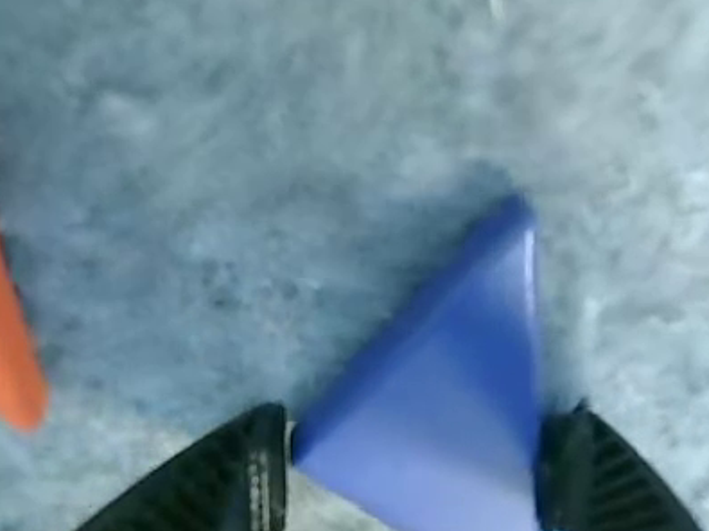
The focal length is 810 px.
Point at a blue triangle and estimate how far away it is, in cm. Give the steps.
Location: (422, 435)
Edge pixels: (319, 400), (539, 403)
Size in pixels = √((539 − 319)² + (403 − 400)²) = 220 px
Physical size ≈ 3.0 cm
Distance = focal length × physical size ÷ size in pixels = 810 × 3.0 ÷ 220 = 11.0 cm
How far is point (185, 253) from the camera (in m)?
0.108
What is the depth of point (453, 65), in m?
0.097
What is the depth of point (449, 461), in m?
0.110
